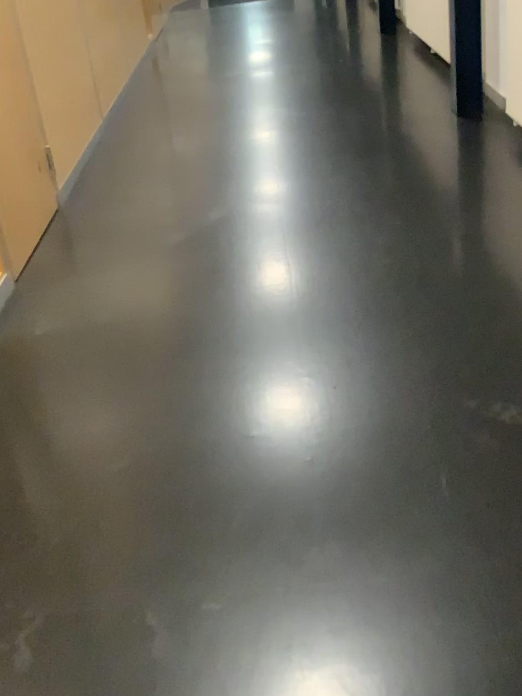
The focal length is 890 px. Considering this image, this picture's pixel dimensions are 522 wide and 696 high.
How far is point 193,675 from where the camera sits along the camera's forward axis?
1802 mm

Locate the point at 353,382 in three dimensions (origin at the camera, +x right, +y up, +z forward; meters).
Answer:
(0.28, -0.10, 2.70)

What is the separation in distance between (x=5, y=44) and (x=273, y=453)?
2.60 metres

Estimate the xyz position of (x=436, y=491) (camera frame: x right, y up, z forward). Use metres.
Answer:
(0.43, -0.35, 2.21)

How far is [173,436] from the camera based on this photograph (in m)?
2.56

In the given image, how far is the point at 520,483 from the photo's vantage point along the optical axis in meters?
2.19

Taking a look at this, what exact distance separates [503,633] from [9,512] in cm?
127

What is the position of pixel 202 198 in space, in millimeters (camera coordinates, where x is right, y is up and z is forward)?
(-293, 747, 4392)

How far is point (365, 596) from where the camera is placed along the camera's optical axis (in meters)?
1.93

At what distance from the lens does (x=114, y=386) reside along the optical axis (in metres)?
2.85

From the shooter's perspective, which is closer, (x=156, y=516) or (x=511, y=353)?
(x=156, y=516)

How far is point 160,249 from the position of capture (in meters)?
3.87

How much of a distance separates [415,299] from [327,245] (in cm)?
65

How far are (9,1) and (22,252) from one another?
4.13ft

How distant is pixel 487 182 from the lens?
4.12m

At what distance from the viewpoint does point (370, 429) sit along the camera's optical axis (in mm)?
2477

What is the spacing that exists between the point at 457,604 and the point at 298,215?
2424mm

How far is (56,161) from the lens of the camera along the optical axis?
4.72 metres

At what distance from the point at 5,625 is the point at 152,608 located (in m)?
0.33
